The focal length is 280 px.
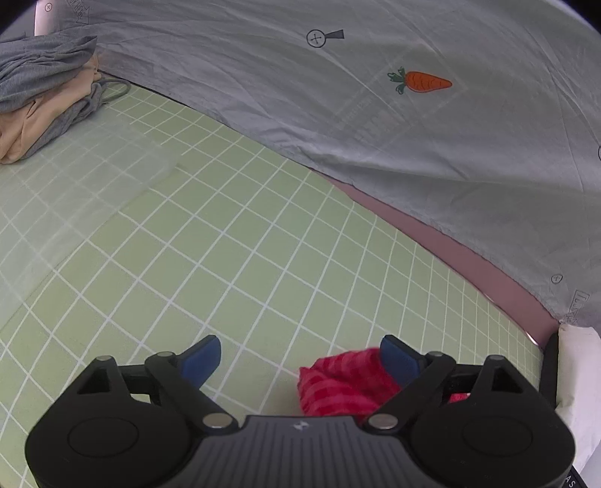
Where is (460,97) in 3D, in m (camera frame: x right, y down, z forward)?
(0.188, -0.207, 0.241)

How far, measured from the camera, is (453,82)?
0.23m

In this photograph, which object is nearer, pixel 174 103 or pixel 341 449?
pixel 341 449

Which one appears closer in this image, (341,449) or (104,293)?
(341,449)

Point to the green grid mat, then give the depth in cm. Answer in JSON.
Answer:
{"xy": [225, 240], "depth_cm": 28.2}

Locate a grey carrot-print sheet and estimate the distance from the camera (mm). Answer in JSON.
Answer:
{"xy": [376, 105], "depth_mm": 298}

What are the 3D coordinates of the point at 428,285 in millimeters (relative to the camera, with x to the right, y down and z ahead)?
(183, 16, 372)

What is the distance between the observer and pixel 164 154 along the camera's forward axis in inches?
12.01

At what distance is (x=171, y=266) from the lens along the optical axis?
0.805ft

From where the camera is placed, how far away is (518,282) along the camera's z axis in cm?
40.1

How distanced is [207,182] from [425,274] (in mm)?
319

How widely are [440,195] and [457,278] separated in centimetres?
14.3

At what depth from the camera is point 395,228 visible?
40.0 centimetres

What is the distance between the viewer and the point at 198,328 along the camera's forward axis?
0.754 feet

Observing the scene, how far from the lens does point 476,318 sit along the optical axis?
0.39 m

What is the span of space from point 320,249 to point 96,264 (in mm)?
243

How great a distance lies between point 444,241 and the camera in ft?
1.31

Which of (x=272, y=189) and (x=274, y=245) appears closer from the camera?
(x=274, y=245)

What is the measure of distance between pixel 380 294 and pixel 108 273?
0.30m

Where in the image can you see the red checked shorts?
(346, 383)
